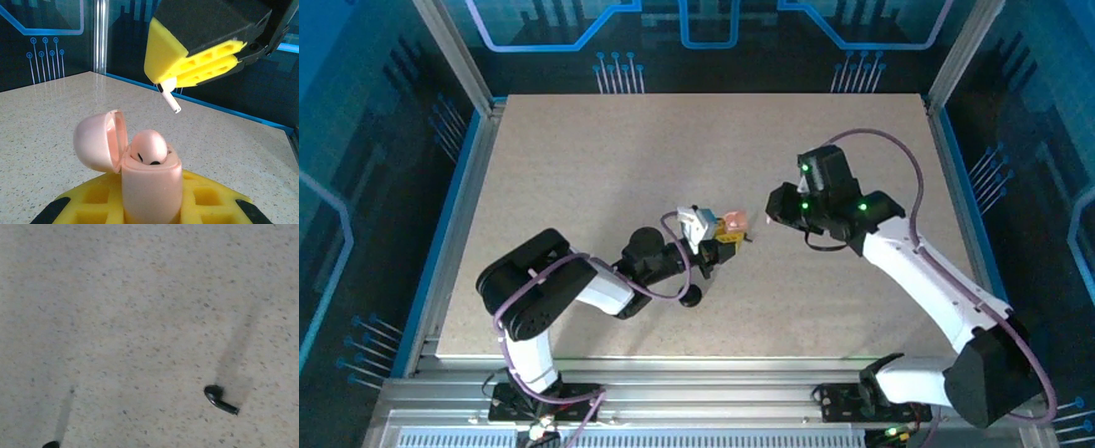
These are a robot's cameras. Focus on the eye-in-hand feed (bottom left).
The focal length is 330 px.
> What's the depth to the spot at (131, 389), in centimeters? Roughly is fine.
Roughly 31 cm from the viewpoint.
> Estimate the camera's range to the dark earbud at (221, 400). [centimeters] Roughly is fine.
Its depth is about 26 cm.
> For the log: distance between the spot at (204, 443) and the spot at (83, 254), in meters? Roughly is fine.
Roughly 0.24 m.
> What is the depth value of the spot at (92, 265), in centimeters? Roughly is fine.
Around 36 cm.
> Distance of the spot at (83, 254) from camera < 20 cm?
No.
